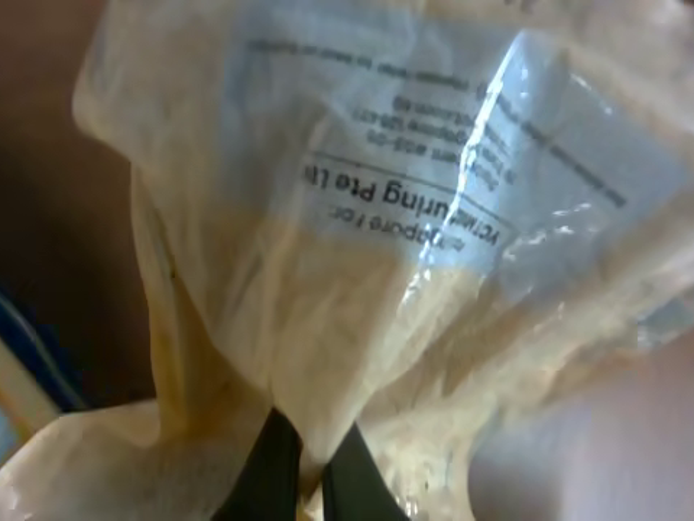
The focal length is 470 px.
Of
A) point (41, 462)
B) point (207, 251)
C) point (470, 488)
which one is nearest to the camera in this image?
point (41, 462)

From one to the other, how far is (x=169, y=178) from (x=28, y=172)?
0.149 feet

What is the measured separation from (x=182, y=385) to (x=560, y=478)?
196mm

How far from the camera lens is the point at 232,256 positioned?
15.0 cm

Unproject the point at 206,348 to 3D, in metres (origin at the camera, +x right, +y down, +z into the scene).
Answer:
(-0.044, 0.027, 0.143)

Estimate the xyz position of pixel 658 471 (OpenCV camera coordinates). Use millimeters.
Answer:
(175, 118, 274)

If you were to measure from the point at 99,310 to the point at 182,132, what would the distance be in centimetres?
6.9

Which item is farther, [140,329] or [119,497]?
[140,329]

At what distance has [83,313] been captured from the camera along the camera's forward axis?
148 millimetres

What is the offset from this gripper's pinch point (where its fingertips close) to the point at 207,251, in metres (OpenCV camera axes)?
(-0.038, -0.037, 0.056)

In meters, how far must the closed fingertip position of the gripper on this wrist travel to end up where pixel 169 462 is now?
0.053

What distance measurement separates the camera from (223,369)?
141 millimetres

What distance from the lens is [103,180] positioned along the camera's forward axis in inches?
6.22

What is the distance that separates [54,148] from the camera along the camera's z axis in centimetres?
15.2

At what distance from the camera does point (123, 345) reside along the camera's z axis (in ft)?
0.498

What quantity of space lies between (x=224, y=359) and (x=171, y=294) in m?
0.028

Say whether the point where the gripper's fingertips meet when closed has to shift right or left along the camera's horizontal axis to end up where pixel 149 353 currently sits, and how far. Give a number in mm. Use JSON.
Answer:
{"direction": "left", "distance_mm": 60}

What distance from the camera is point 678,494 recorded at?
279mm

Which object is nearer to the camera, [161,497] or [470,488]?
[161,497]

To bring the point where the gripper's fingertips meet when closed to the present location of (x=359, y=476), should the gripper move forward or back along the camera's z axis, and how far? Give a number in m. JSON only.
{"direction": "back", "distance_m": 0.030}

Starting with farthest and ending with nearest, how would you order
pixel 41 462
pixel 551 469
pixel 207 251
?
pixel 551 469 > pixel 207 251 > pixel 41 462

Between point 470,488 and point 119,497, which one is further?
point 470,488

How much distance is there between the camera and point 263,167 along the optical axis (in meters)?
0.165

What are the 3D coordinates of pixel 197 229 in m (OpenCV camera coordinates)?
(-0.050, -0.010, 0.153)

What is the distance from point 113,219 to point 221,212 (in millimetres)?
39

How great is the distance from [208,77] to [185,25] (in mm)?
24

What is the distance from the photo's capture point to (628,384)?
10.84 inches
